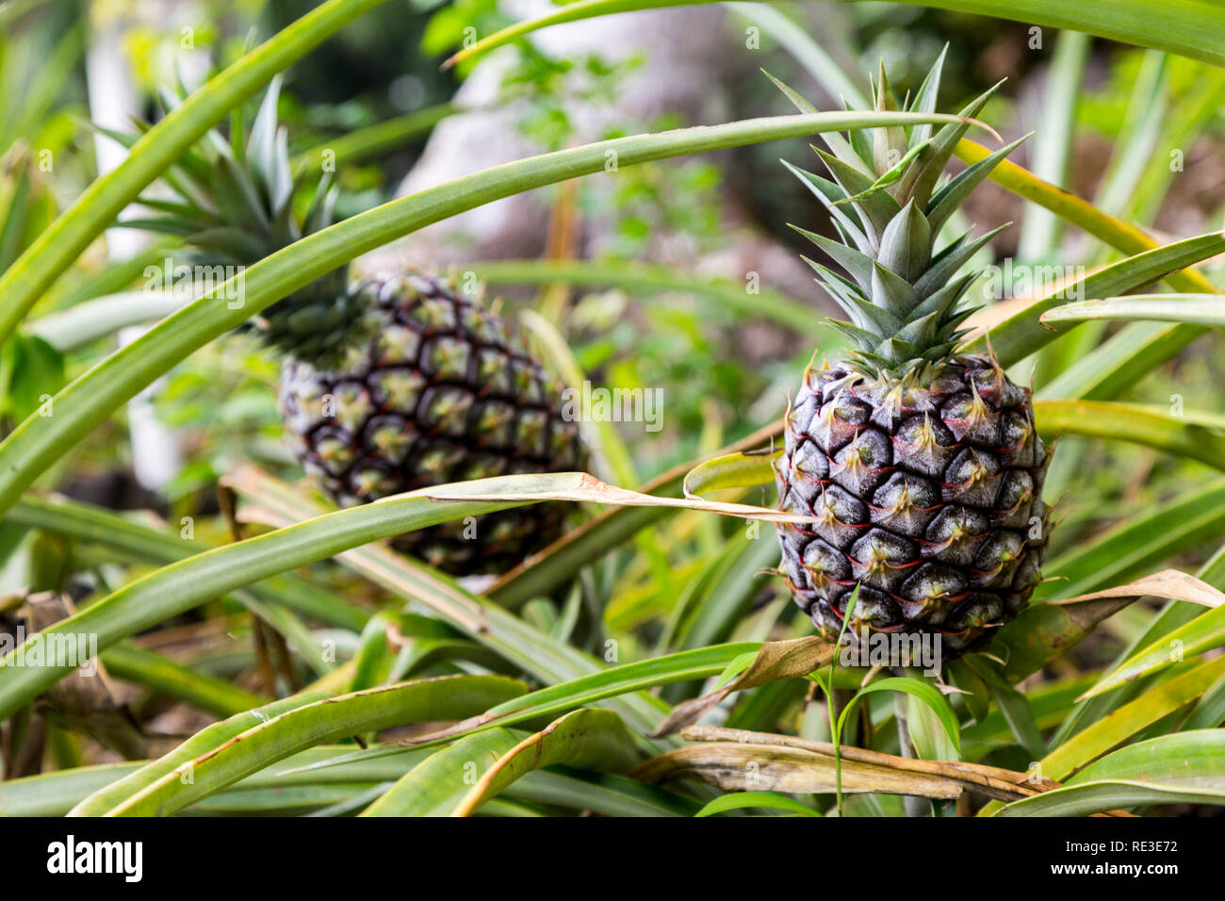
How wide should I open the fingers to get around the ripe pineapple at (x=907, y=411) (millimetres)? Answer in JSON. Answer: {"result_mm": 113}
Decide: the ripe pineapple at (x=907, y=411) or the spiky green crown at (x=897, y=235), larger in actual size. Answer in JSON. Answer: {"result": "ripe pineapple"}
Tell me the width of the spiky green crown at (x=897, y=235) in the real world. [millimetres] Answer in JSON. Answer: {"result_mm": 93}
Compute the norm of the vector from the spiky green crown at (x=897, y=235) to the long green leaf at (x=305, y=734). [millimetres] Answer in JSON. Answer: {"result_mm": 356}
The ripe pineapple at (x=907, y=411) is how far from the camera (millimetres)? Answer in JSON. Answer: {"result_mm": 484}
